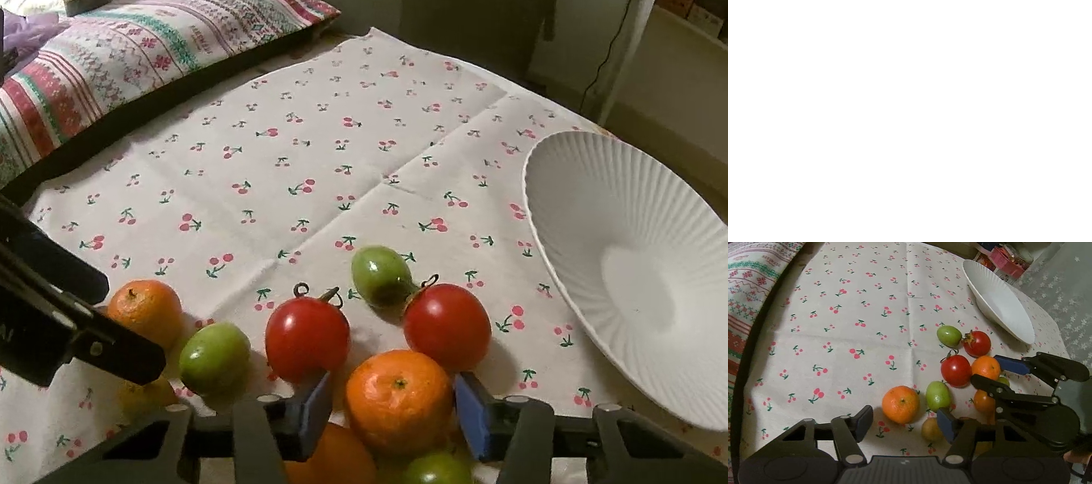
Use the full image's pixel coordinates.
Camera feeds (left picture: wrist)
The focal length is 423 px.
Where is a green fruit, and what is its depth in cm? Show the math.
Position in the image: (379, 273)
Opposite edges: (371, 245), (390, 306)
Size in the image = √((390 − 371)² + (306 − 245)²) = 64 px
True size ≈ 3.1 cm
Depth = focal length × true size / size in the image = 423 × 3.1 / 64 = 20.5 cm
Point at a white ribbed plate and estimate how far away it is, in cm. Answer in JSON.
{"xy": [652, 273], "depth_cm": 24.4}
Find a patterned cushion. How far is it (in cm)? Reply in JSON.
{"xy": [112, 53], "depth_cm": 25.7}
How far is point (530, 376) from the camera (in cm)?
19.4
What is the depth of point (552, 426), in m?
0.083
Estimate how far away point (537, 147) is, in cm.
22.1
